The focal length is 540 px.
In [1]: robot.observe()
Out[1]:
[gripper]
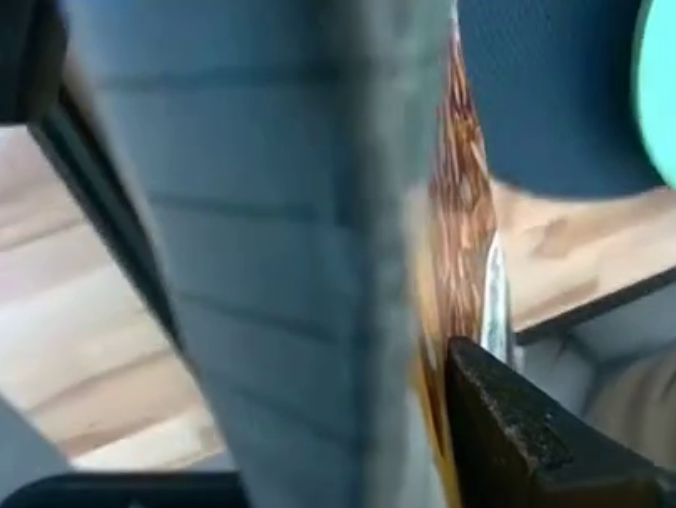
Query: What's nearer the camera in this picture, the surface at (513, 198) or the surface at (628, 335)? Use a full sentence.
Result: Measured from the camera, the closer of the surface at (513, 198) and the surface at (628, 335) is the surface at (513, 198).
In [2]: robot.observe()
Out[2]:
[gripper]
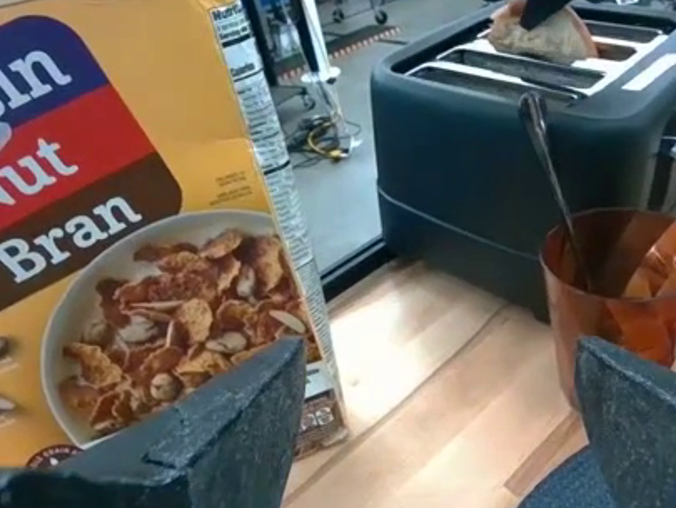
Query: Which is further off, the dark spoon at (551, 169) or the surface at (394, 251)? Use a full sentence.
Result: Between the dark spoon at (551, 169) and the surface at (394, 251), the greater distance from the camera belongs to the surface at (394, 251).
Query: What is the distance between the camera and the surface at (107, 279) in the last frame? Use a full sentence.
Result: The z-distance from the camera to the surface at (107, 279) in the last frame is 291 mm.
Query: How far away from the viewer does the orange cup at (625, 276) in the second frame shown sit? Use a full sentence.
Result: The orange cup at (625, 276) in the second frame shown has a depth from the camera of 333 mm.
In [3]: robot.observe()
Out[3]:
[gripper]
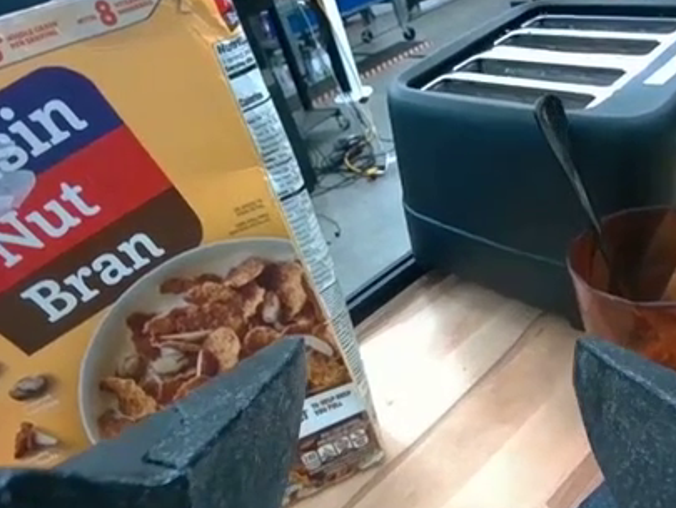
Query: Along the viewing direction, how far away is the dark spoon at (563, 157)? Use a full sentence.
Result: In camera coordinates, the dark spoon at (563, 157) has a depth of 296 mm.
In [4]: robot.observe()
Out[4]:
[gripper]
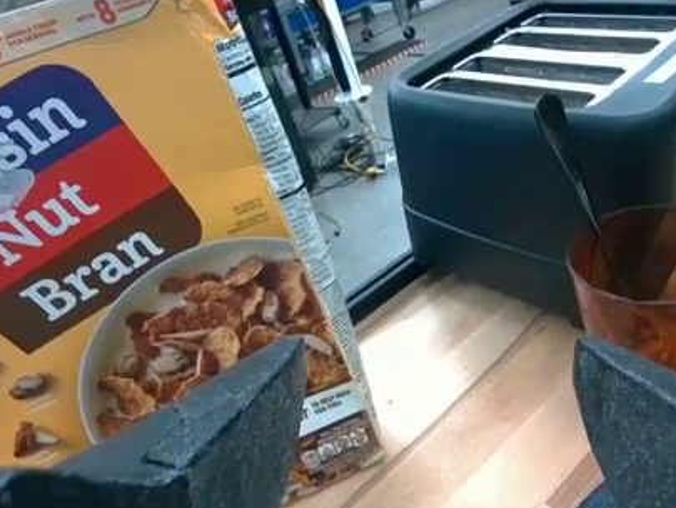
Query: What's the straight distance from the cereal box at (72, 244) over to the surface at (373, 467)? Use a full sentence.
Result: The straight-line distance between the cereal box at (72, 244) and the surface at (373, 467) is 226 mm.
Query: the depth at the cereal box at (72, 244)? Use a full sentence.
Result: The cereal box at (72, 244) appears at a camera distance of 271 mm.
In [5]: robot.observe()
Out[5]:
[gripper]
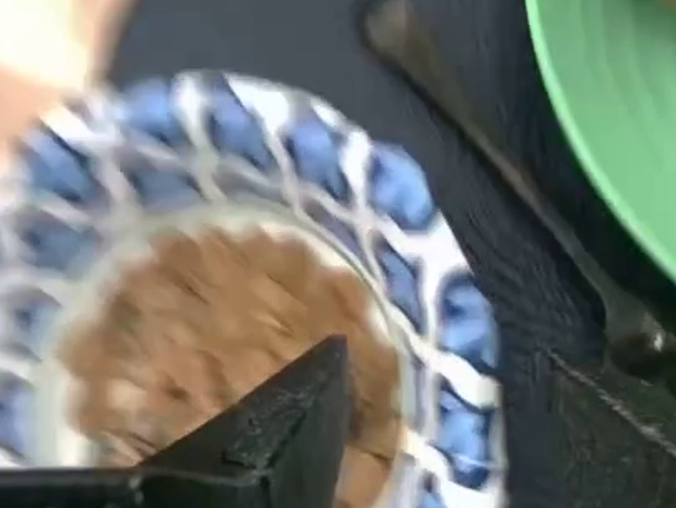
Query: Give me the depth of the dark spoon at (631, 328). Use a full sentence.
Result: The dark spoon at (631, 328) sits 145 mm from the camera.
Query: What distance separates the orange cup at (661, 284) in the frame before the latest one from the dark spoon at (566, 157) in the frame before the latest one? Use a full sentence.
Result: Going straight from the orange cup at (661, 284) in the frame before the latest one to the dark spoon at (566, 157) in the frame before the latest one covers 103 mm.
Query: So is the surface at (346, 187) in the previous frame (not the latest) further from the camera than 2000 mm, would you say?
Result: Yes
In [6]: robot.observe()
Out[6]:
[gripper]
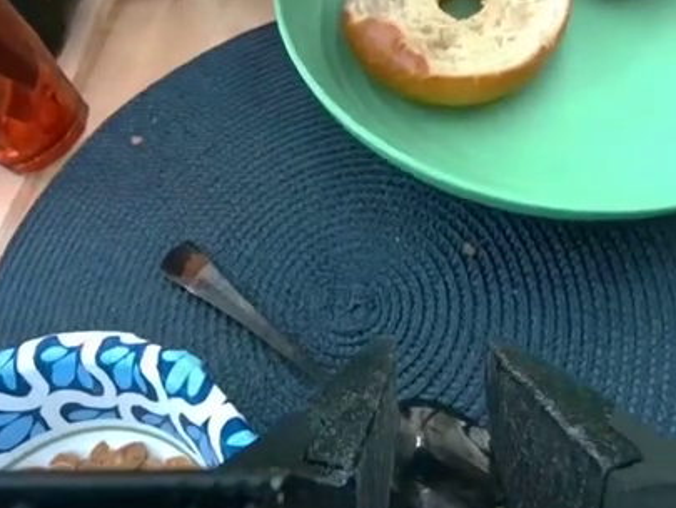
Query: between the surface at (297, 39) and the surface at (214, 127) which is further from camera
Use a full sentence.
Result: Comparing how far the surface at (297, 39) and the surface at (214, 127) are from the camera, the farther is the surface at (214, 127).
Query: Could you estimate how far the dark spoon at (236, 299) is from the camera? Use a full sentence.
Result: The camera's distance to the dark spoon at (236, 299) comes out to 253 mm.
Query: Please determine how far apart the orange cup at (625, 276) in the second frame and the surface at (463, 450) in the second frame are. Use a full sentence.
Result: The orange cup at (625, 276) in the second frame and the surface at (463, 450) in the second frame are 153 mm apart.
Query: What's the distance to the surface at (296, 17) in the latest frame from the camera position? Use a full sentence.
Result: The camera sees the surface at (296, 17) in the latest frame at a depth of 240 mm.
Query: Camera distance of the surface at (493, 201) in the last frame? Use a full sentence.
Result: The estimated depth of the surface at (493, 201) in the last frame from the camera is 188 mm.
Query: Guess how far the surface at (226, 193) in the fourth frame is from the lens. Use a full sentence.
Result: The distance from the camera to the surface at (226, 193) in the fourth frame is 280 mm.
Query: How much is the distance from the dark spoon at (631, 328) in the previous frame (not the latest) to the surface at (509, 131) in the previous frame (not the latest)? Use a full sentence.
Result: The direct distance between the dark spoon at (631, 328) in the previous frame (not the latest) and the surface at (509, 131) in the previous frame (not the latest) works out to 71 mm.
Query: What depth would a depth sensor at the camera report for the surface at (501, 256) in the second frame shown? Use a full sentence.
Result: Measured from the camera, the surface at (501, 256) in the second frame shown is 394 mm away.
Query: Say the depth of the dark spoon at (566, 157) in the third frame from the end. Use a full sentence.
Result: Seen from the camera, the dark spoon at (566, 157) in the third frame from the end lies at a depth of 299 mm.
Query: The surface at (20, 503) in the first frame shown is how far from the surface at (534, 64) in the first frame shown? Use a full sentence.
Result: The distance of the surface at (534, 64) in the first frame shown from the surface at (20, 503) in the first frame shown is about 338 mm.
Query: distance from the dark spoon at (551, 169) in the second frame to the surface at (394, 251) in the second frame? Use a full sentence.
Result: The distance from the dark spoon at (551, 169) in the second frame to the surface at (394, 251) in the second frame is 206 mm.
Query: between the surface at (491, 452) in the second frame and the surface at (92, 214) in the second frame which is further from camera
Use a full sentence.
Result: Checking the surface at (491, 452) in the second frame against the surface at (92, 214) in the second frame, the farther from the camera turns out to be the surface at (491, 452) in the second frame.
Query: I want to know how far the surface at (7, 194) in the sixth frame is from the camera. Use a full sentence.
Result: The distance between the lens and the surface at (7, 194) in the sixth frame is 329 mm.
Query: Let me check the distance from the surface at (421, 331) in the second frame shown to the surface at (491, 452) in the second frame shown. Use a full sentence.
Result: The actual distance between the surface at (421, 331) in the second frame shown and the surface at (491, 452) in the second frame shown is close to 124 mm.
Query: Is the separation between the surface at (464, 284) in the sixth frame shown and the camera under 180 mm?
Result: No
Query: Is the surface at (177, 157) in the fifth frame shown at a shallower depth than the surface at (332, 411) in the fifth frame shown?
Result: No
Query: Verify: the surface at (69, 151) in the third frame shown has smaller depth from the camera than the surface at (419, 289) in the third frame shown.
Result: Yes
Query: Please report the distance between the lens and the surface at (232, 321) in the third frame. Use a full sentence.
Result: The distance from the camera to the surface at (232, 321) in the third frame is 309 mm.
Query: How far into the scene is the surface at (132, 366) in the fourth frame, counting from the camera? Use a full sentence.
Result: The surface at (132, 366) in the fourth frame is at a depth of 307 mm.
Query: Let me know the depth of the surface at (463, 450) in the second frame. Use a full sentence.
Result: The surface at (463, 450) in the second frame has a depth from the camera of 336 mm.
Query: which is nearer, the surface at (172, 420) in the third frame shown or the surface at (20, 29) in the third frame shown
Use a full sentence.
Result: Of the surface at (172, 420) in the third frame shown and the surface at (20, 29) in the third frame shown, nearest the camera position is the surface at (172, 420) in the third frame shown.
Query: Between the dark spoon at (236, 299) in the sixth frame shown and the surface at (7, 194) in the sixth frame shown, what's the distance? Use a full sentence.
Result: The direct distance between the dark spoon at (236, 299) in the sixth frame shown and the surface at (7, 194) in the sixth frame shown works out to 171 mm.
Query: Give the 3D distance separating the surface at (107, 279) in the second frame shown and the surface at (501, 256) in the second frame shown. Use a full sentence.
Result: The vector from the surface at (107, 279) in the second frame shown to the surface at (501, 256) in the second frame shown has a length of 262 mm.
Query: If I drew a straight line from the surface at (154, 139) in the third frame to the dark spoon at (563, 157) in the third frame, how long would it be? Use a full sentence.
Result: As the crow flies, the surface at (154, 139) in the third frame to the dark spoon at (563, 157) in the third frame is 215 mm.
